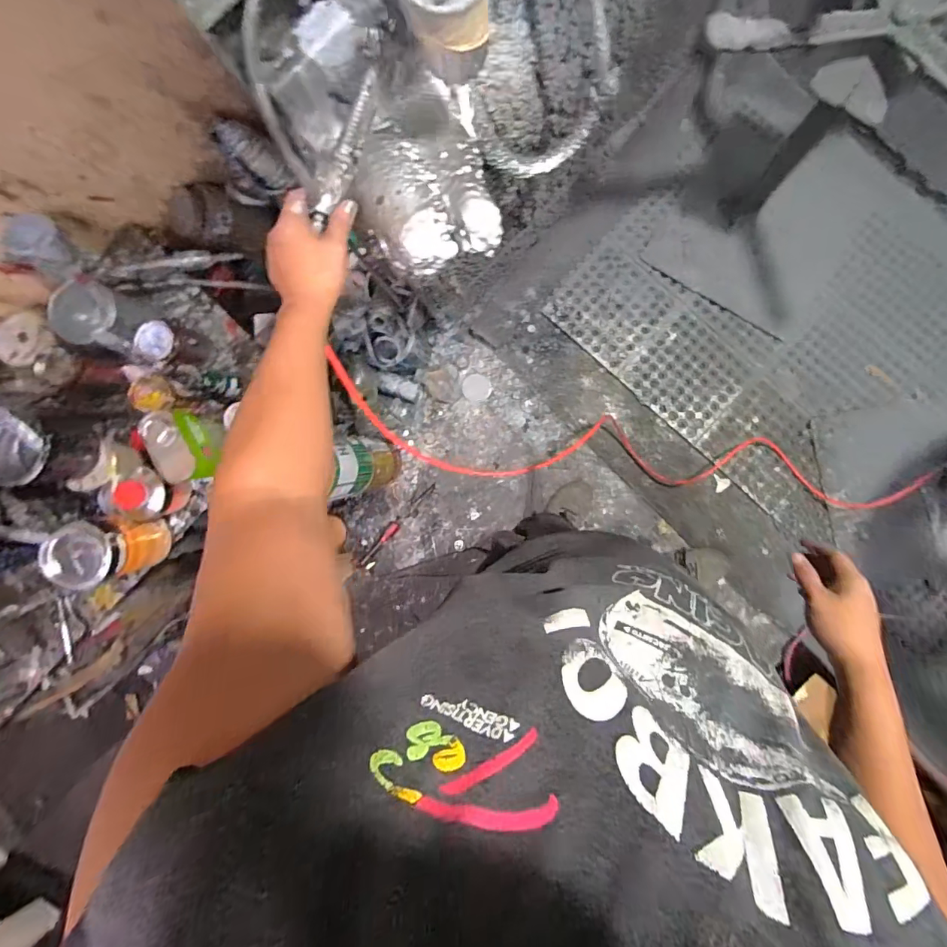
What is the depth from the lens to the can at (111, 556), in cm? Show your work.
Opposite edges: (37, 554), (171, 550)
Actual size parallel to the image plane ~ 23.8 cm
Apparent size = sqrt((171 - 37)**2 + (554 - 550)**2) = 134 px
Focal length ~ 460 px
Distance from the camera = focal length * actual size / apparent size = 460 * 23.8 / 134 = 81.7 cm
